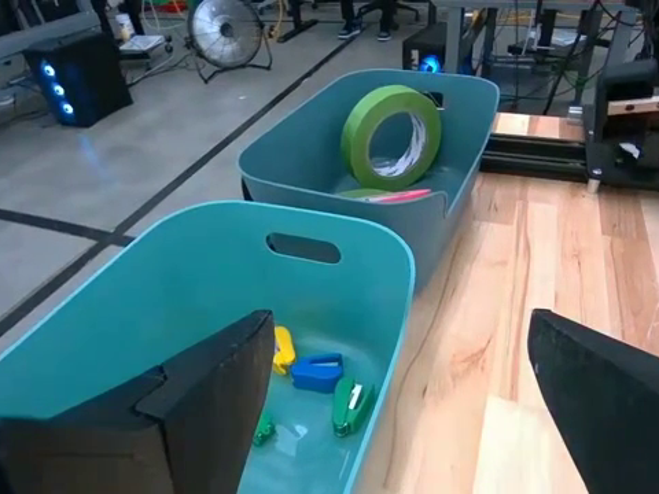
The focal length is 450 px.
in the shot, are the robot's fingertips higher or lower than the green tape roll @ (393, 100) The robot's fingertips are lower in the shot.
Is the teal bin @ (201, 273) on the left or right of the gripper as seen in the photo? I'd say left.
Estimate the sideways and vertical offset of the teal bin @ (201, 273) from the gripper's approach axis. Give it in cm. You'd move 13.6 centimetres left and 7.8 centimetres down.
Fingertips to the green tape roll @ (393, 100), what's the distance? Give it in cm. Estimated at 40.1 centimetres.
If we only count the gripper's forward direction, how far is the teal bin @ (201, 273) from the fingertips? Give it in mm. Close to 218 millimetres.
